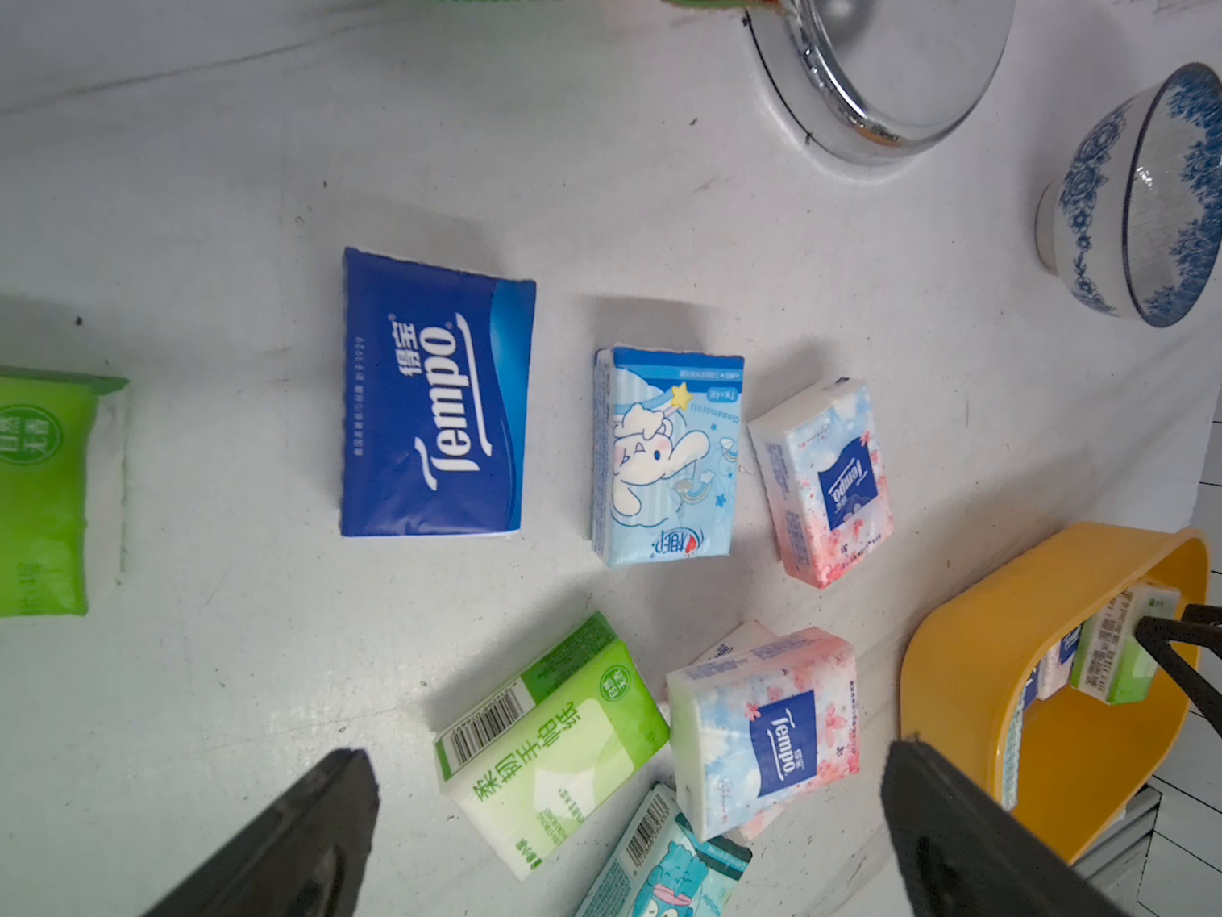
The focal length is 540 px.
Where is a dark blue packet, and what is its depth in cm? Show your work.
Location: (438, 327)
Opposite edges: (346, 391), (526, 394)
Apparent size = sqrt((526 - 346)^2 + (394 - 391)^2) = 180 px
Real size ≈ 5.0 cm
Depth = focal length * real size / apparent size = 540 * 5.0 / 180 = 15.0 cm
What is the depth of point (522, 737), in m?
0.187
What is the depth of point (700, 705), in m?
0.196
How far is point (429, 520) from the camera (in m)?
0.159
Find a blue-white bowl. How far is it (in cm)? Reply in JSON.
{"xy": [1164, 217], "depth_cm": 31.5}
